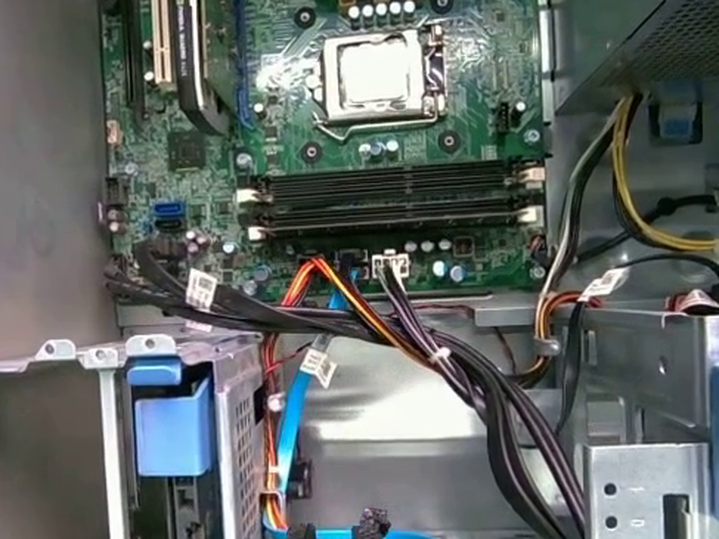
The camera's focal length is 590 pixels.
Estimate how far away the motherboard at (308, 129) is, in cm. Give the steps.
Real size ≈ 24.1 cm
Edges: (107, 129), (542, 129)
Size in pixels = 542 - 107 = 435 px
Distance = focal length * real size / size in pixels = 590 * 24.1 / 435 = 32.7 cm
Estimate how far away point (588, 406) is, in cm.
28.8
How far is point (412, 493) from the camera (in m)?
0.34
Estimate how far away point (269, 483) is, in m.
0.27
